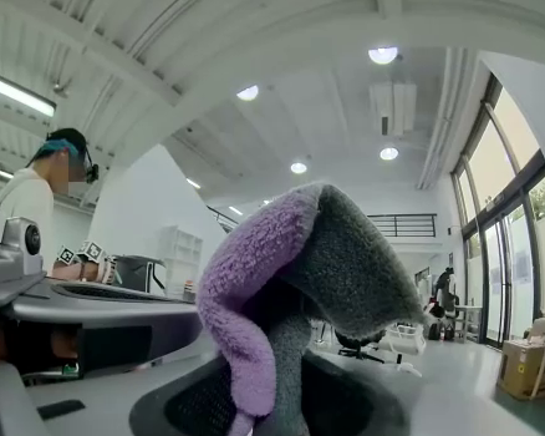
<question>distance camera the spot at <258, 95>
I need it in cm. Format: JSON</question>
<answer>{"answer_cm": 429.7}</answer>
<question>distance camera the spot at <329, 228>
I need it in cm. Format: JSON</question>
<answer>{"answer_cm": 6.8}</answer>
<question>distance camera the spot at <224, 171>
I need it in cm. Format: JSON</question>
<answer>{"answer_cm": 644.2}</answer>
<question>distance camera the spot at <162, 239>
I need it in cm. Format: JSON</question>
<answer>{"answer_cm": 342.7}</answer>
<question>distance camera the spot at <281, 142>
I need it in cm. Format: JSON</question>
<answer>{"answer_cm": 545.1}</answer>
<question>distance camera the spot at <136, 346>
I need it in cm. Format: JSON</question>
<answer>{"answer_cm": 6.6}</answer>
